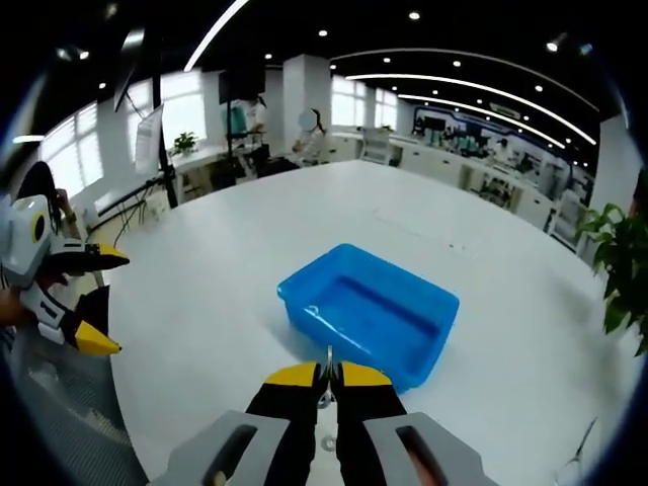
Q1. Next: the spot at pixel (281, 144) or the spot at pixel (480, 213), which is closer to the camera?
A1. the spot at pixel (480, 213)

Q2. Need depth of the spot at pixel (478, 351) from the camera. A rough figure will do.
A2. approx. 0.20m

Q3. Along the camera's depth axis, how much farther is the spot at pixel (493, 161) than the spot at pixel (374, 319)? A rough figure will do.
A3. approx. 2.91m

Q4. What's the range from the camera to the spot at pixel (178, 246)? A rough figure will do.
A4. approx. 0.37m

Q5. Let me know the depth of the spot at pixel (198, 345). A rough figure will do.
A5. approx. 0.20m

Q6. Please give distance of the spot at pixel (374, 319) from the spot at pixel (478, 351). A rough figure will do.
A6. approx. 0.15m

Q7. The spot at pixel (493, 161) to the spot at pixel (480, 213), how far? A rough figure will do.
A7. approx. 4.44m

